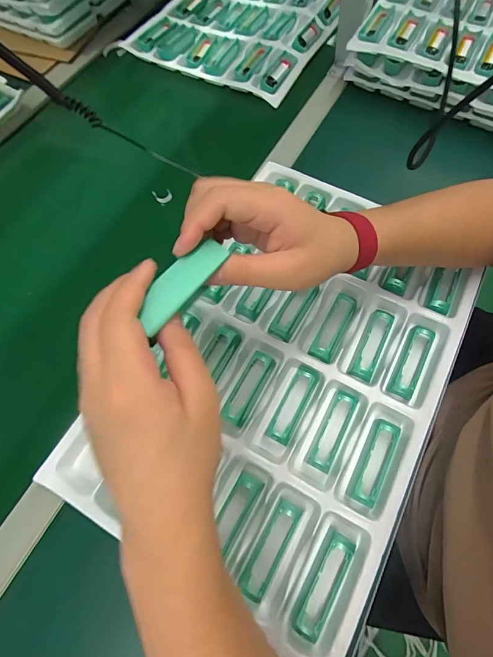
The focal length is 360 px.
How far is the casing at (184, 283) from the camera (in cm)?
22.7
